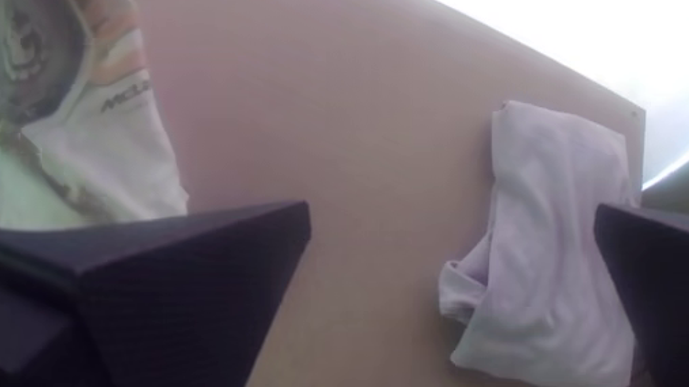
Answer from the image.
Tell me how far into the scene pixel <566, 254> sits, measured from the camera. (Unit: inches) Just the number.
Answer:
15.4
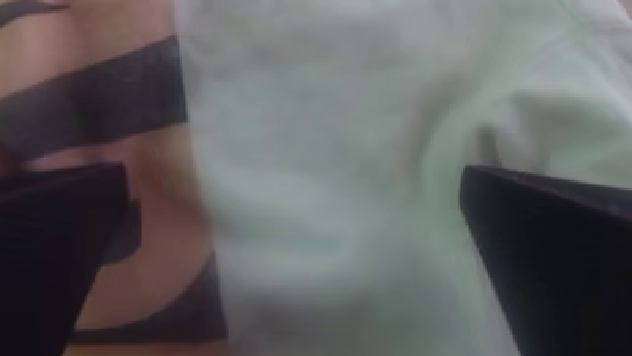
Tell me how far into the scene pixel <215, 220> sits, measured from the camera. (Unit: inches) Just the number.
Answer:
4.3
